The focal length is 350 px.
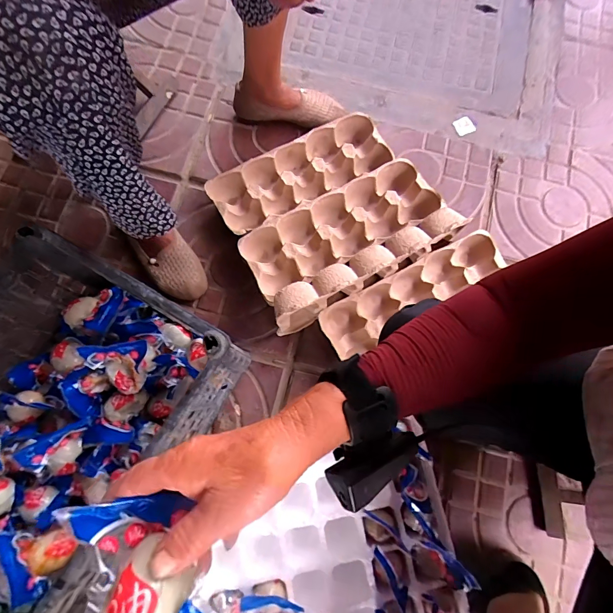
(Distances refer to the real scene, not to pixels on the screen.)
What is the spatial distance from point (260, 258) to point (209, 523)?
1.681 ft

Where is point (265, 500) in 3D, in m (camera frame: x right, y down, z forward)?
(-0.023, 0.112, 0.203)

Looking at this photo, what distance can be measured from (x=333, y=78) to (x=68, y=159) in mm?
624

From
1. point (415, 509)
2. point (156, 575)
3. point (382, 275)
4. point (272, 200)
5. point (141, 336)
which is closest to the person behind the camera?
point (156, 575)

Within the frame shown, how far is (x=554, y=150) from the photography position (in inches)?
29.77

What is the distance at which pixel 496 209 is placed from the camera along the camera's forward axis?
0.712m

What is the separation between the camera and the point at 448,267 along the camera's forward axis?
662 mm

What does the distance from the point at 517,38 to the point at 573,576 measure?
1106 mm

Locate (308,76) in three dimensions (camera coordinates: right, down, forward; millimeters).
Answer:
(4, -503, 770)

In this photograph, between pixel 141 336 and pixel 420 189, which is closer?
pixel 141 336

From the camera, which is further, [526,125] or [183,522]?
[526,125]

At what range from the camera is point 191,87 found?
797 mm

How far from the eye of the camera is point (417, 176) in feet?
2.089

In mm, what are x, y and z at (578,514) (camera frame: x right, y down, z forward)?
(462, 353, 599)

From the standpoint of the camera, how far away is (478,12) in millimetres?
808

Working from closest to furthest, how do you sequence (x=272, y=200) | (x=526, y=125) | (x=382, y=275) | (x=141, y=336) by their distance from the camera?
(x=141, y=336) < (x=382, y=275) < (x=272, y=200) < (x=526, y=125)

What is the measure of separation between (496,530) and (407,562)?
0.191 m

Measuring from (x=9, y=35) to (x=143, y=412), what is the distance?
46.7 centimetres

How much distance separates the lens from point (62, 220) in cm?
69.0

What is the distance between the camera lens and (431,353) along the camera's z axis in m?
0.255

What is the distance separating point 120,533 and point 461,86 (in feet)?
3.133

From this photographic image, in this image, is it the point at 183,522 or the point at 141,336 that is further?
the point at 141,336

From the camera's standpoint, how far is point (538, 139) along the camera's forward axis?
2.498ft
